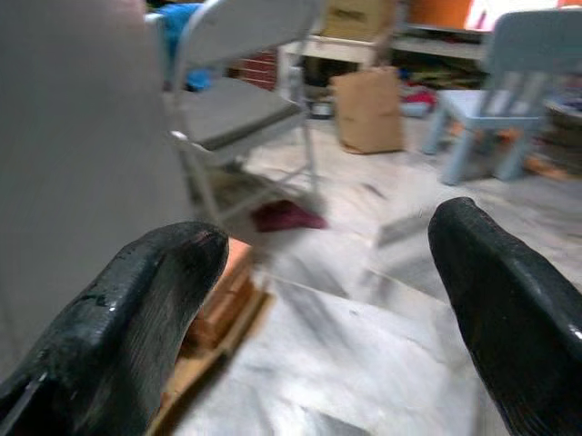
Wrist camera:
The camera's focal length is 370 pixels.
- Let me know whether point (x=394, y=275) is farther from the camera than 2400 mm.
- no
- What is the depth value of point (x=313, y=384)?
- 847 mm
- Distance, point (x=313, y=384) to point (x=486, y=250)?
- 865 mm
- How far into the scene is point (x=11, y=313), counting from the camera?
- 428 mm
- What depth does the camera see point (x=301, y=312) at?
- 991 mm
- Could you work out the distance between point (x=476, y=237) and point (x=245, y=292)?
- 911 mm
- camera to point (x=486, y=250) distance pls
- 76 mm
